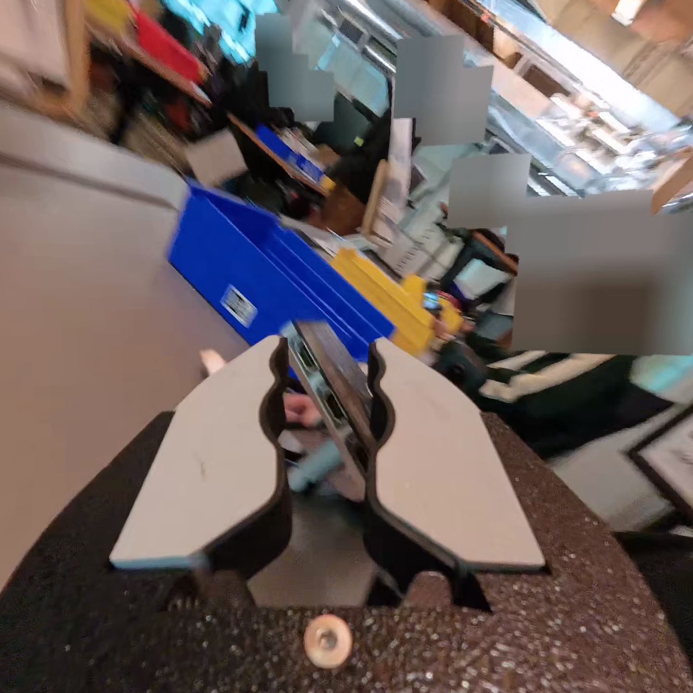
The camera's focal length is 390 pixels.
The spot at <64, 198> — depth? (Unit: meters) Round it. about 0.47 meters
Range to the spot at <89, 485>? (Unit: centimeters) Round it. about 7 centimeters
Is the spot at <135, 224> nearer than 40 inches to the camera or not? yes
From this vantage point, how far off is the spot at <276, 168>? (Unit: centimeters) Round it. about 360 centimeters
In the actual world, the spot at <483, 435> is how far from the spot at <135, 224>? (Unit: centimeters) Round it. about 59 centimeters
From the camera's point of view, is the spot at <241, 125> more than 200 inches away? no
